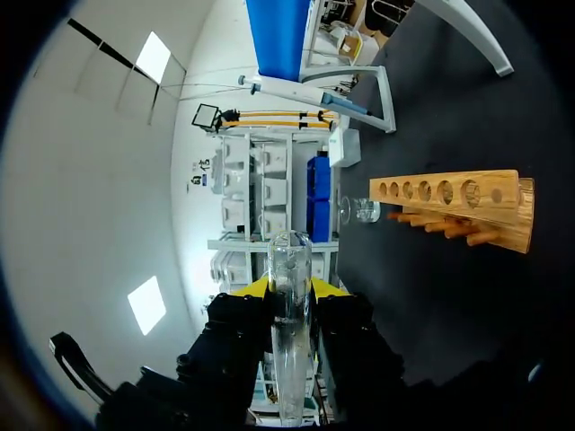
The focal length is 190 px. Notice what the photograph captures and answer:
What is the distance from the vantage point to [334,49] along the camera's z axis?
213.0 cm

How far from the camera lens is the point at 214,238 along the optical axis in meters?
2.419

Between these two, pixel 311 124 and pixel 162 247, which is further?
pixel 162 247

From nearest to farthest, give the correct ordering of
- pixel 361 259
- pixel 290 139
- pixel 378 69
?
pixel 378 69 < pixel 361 259 < pixel 290 139

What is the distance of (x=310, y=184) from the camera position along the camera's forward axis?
2.237m

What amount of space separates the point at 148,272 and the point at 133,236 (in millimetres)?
523

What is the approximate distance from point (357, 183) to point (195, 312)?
10.711ft

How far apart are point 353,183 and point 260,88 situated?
16.86 inches

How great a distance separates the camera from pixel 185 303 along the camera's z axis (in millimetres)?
2527

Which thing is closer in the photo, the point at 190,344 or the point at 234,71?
the point at 234,71

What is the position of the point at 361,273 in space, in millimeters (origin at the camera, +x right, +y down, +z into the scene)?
(205, 187, 506)

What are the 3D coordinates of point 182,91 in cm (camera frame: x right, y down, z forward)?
(-169.0, -184.5, 216.4)

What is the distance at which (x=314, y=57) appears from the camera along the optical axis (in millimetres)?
2142

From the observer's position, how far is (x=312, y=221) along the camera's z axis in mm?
2196

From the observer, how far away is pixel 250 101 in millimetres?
2227

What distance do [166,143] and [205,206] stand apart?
1.090 metres

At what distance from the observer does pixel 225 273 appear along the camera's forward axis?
1917mm
